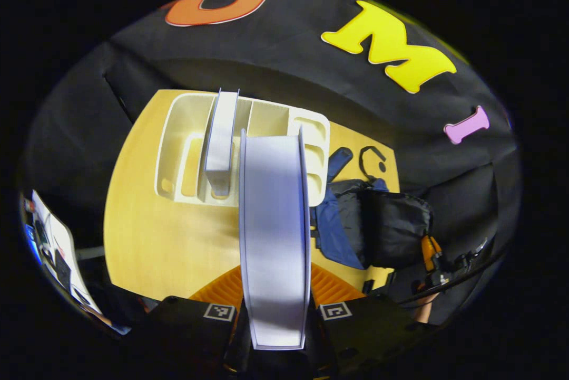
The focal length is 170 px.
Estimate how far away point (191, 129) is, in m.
0.354
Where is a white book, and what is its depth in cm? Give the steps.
Pixel: (273, 176)
Edges: (240, 240), (309, 238)
Span in the image = sqrt((309 - 240)**2 + (240 - 238)**2) = 69 px
True span ~ 4.0 cm
Depth = focal length * true span / span in the image = 170 * 4.0 / 69 = 9.9 cm
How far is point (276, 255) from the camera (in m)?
0.092
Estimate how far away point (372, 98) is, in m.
0.396
